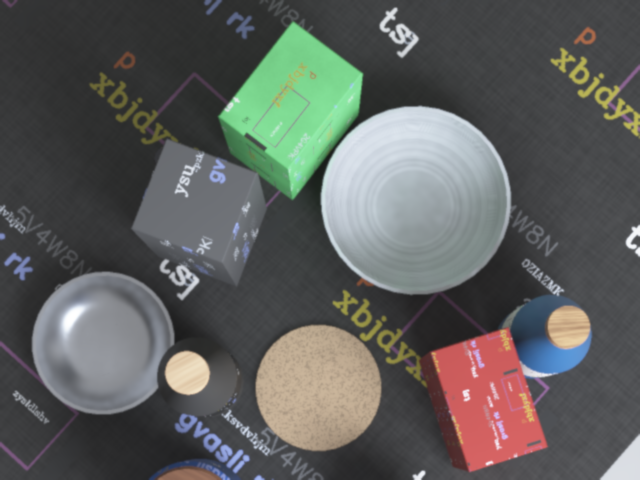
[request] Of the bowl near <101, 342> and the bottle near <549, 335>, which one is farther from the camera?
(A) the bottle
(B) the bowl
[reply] (B) the bowl
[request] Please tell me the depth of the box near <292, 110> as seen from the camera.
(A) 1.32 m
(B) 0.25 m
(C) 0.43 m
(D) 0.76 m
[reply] (A) 1.32 m
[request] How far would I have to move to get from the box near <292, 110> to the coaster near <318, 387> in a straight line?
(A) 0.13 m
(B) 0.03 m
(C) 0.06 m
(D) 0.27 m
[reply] (D) 0.27 m
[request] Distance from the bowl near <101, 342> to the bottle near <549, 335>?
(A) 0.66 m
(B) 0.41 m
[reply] (B) 0.41 m
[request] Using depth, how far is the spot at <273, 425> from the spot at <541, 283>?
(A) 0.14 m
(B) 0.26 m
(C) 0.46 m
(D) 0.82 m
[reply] (B) 0.26 m
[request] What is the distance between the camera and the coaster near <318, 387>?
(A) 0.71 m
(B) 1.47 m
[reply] (B) 1.47 m
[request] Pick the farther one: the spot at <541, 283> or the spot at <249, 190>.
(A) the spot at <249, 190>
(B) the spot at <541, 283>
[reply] (B) the spot at <541, 283>
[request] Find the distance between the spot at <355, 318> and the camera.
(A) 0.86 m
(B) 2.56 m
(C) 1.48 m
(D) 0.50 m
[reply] (C) 1.48 m
